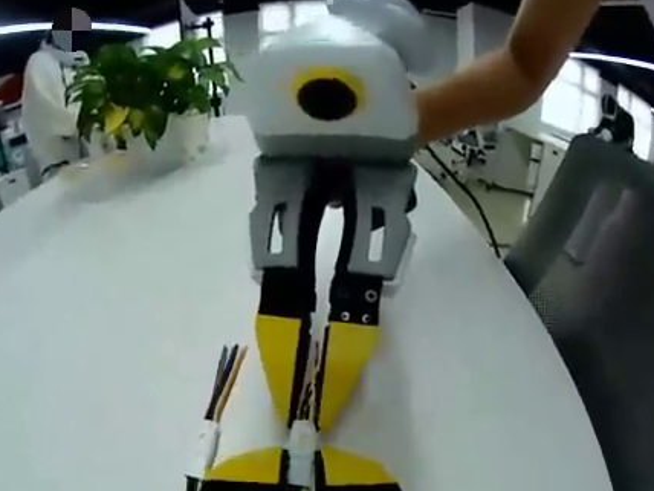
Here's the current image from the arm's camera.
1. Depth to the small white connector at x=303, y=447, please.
10.8 cm
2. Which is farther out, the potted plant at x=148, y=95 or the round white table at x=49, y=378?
The potted plant
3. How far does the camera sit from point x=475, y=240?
35.4 cm
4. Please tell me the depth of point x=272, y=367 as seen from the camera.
12.9 cm
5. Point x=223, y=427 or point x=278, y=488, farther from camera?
Point x=223, y=427
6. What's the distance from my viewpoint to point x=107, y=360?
18.2 cm
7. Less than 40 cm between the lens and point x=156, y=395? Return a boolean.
True
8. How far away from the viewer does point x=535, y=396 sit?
16.4 cm
